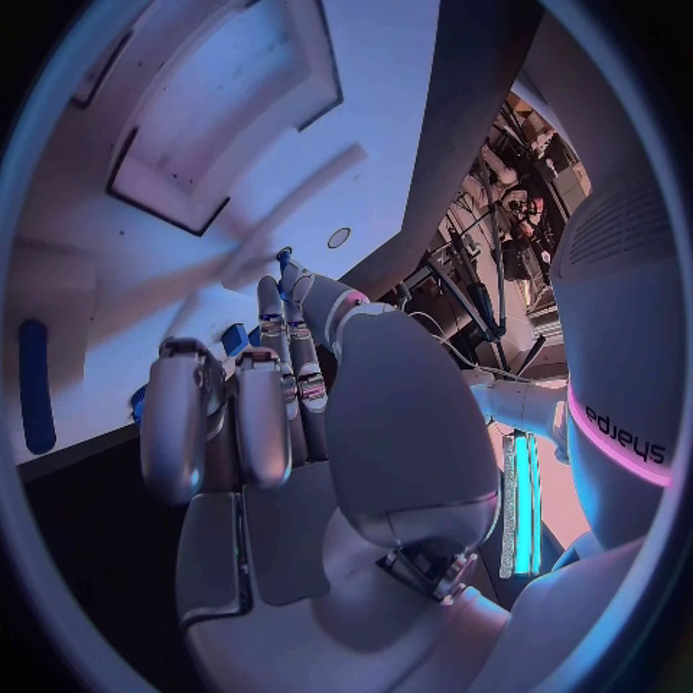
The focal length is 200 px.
Tell me whether pixel [378, 171] is closer to the camera than pixel [364, 230]. Answer: Yep
camera to pixel [341, 247] distance pls Answer: 7.0 in
What's the depth of pixel [472, 276] in this frame? Answer: 23.2 in
distance camera pixel [430, 163] Answer: 5.5 in
Pixel [233, 292] is it farther from camera than pixel [406, 263]? Answer: Nope
